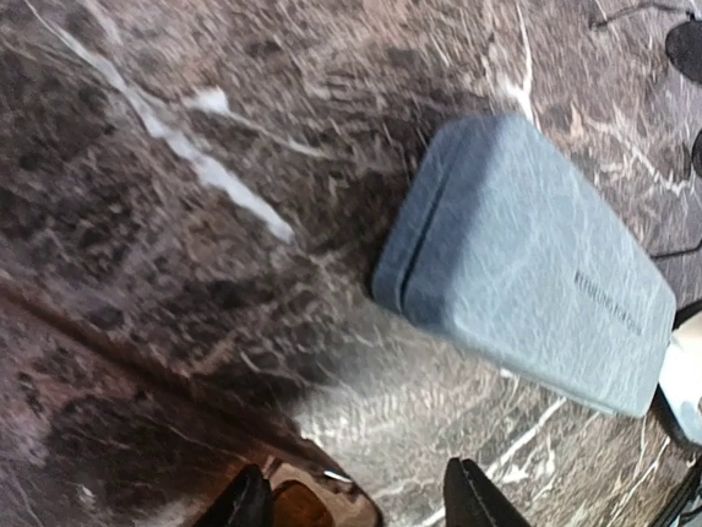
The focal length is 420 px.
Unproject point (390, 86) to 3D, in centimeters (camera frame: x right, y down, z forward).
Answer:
(1.2, -5.5, 12.3)

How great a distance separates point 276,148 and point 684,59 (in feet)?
1.095

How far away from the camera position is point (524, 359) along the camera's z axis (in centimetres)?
10.8

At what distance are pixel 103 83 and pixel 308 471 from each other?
12.3 centimetres

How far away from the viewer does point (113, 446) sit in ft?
0.299

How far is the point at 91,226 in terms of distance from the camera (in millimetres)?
87

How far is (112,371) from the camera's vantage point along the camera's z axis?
9.1cm

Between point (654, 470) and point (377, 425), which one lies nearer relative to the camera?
point (377, 425)

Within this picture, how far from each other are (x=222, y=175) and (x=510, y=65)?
12.2cm

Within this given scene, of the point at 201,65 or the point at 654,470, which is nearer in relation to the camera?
the point at 201,65

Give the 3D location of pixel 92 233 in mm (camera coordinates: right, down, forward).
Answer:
(-62, -7, 88)

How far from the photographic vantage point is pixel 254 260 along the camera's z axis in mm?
107

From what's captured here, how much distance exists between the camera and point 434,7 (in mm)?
130

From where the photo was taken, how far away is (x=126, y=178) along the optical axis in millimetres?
91

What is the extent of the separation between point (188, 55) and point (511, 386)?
0.535 feet

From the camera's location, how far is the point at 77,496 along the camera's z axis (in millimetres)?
86

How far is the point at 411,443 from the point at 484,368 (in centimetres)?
4.0

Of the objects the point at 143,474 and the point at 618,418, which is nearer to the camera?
the point at 143,474

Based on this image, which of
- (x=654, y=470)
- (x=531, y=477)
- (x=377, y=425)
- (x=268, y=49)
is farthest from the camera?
(x=654, y=470)

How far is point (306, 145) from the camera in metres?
0.112

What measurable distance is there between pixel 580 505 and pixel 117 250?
0.275 metres

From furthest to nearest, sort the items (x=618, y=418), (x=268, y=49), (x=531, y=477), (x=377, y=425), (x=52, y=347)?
(x=618, y=418) → (x=531, y=477) → (x=377, y=425) → (x=268, y=49) → (x=52, y=347)

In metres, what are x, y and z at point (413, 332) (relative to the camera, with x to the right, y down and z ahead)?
(0.020, 0.022, 0.133)
